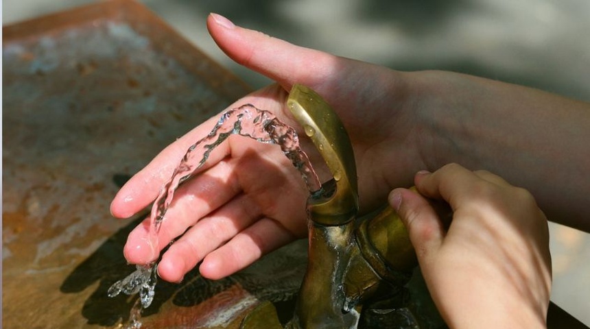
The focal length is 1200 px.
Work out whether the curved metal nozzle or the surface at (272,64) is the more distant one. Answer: Between the curved metal nozzle and the surface at (272,64), the object deeper in the scene is the surface at (272,64).
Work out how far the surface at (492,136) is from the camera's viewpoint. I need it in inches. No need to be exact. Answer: The surface at (492,136) sits 29 inches from the camera.
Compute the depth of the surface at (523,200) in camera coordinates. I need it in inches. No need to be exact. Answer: Measured from the camera, the surface at (523,200) is 23 inches away.
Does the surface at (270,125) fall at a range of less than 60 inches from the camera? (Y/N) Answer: Y
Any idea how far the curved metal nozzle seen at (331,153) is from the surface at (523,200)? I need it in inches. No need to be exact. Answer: A straight line from the curved metal nozzle seen at (331,153) to the surface at (523,200) would be 4 inches long.
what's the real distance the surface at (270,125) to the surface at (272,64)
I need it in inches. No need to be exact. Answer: The 3D distance between the surface at (270,125) and the surface at (272,64) comes to 2 inches.
